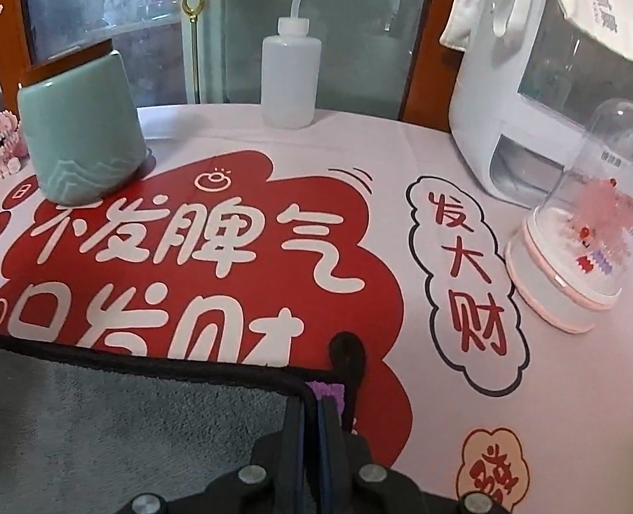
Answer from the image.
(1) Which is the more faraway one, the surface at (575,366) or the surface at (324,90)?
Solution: The surface at (324,90)
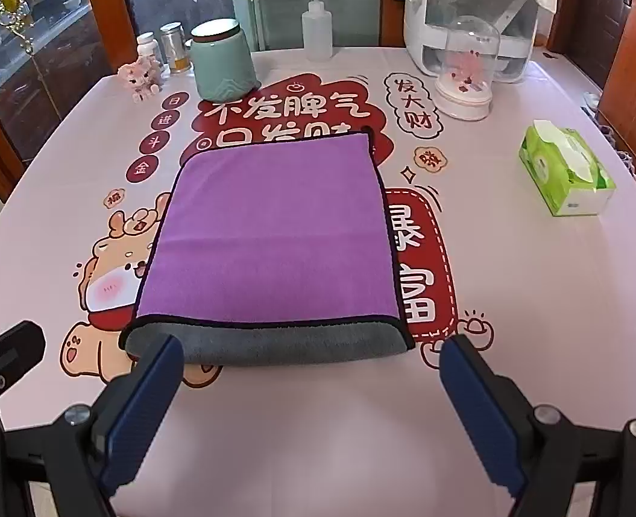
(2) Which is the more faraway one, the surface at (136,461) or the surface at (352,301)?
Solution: The surface at (352,301)
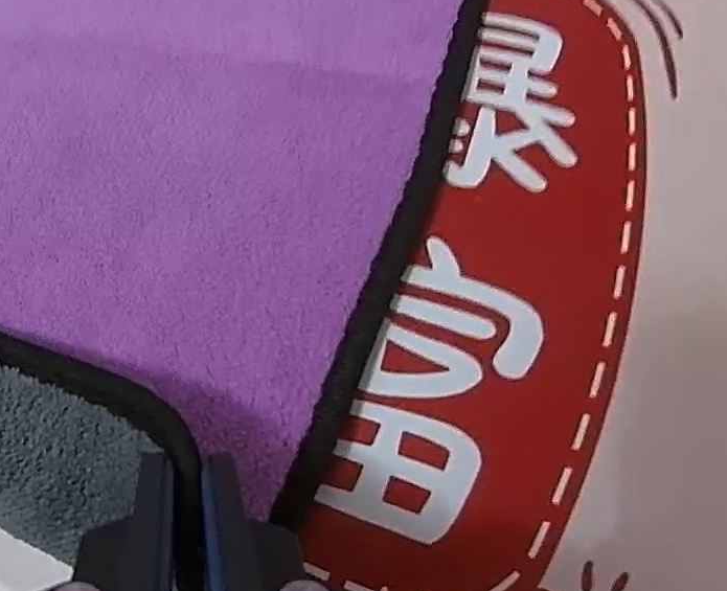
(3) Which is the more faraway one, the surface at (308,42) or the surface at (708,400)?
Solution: The surface at (308,42)
